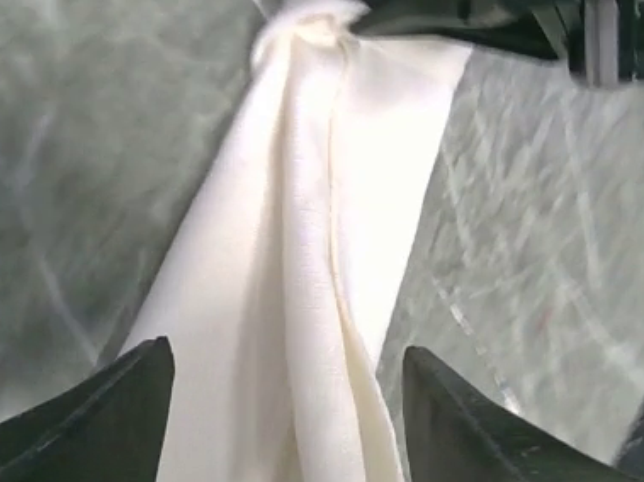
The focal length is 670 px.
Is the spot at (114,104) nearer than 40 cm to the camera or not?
Yes

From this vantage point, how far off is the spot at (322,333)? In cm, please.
22.3

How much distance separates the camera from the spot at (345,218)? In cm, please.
25.7

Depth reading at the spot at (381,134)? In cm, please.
27.0

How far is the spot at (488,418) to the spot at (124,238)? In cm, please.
14.9

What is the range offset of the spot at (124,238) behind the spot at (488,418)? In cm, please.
11.6

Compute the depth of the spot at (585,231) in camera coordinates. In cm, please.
38.9

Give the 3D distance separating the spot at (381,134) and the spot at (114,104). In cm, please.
10.6

